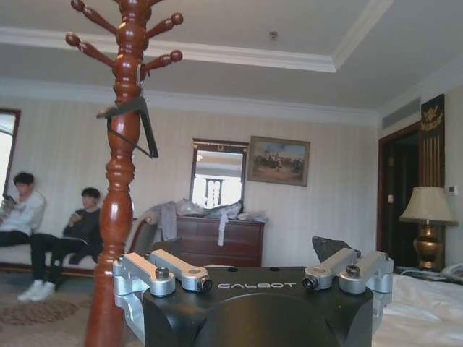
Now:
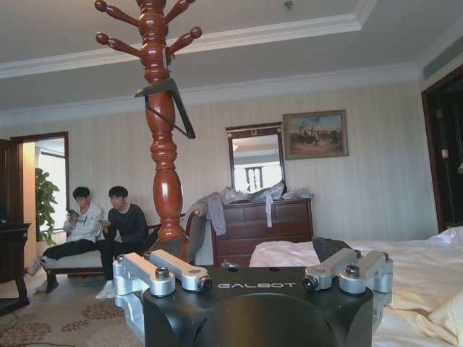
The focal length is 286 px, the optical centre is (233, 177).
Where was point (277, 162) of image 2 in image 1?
[238, 178]
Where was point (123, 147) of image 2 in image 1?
[81, 138]
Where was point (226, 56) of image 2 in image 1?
[205, 69]
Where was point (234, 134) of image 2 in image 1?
[200, 146]
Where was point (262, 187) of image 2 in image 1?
[219, 203]
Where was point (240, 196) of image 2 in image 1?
[196, 209]
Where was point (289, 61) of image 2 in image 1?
[265, 86]
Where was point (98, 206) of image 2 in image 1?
[41, 196]
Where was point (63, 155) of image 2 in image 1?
[10, 133]
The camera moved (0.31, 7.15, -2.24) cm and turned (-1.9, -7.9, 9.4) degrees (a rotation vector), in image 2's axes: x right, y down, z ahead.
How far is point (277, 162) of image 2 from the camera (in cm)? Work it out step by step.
In image 1: (238, 178)
Lens distortion: small
Corrected for the turn = (238, 178) rotated by (1.9, 7.9, -9.4) degrees = (277, 164)
Disparity in y = 164 - 162 = 2 px, too small to triangulate
Depth ~ 375.6 cm
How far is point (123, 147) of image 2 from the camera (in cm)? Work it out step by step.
In image 1: (81, 138)
Lens distortion: small
Corrected for the turn = (81, 138) rotated by (1.9, 7.9, -9.4) degrees = (123, 152)
Disparity in y = 152 - 147 = 5 px, too small to triangulate
Depth ~ 407.3 cm
